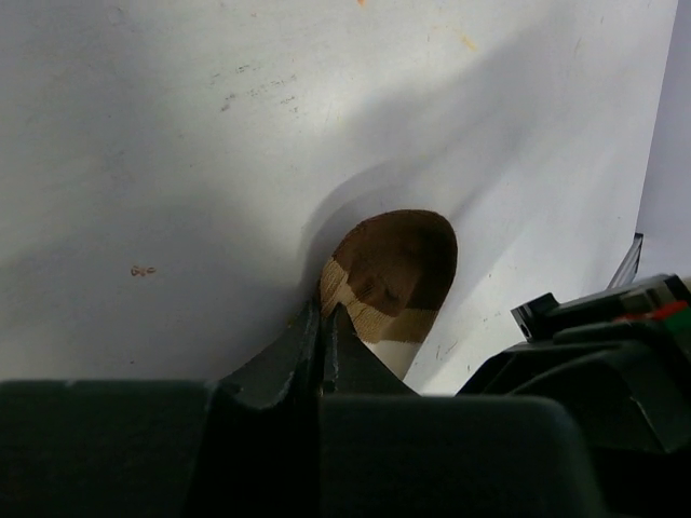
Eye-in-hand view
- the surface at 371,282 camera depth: 6.2 inches.
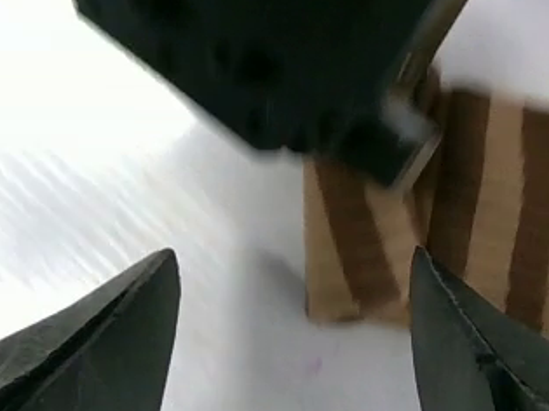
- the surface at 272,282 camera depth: 7.7 inches.
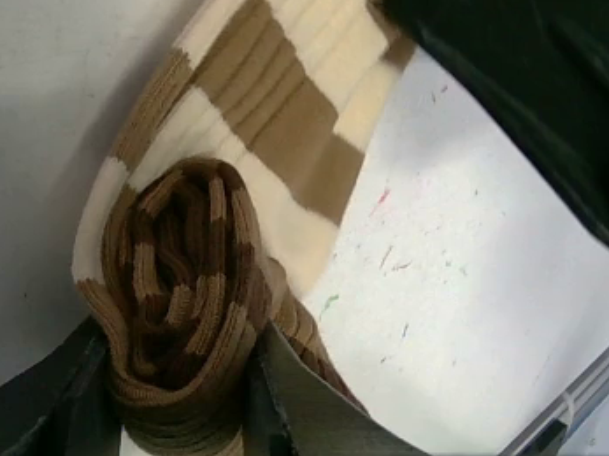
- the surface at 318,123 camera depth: 6.8 inches.
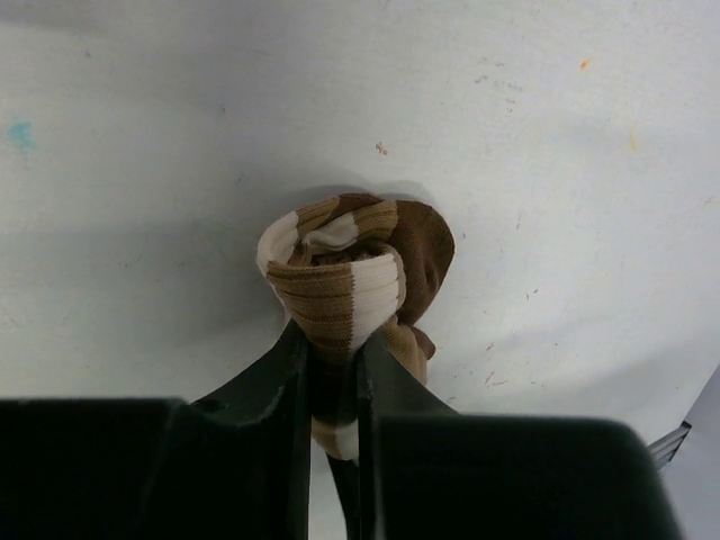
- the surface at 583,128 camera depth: 8.2 inches.
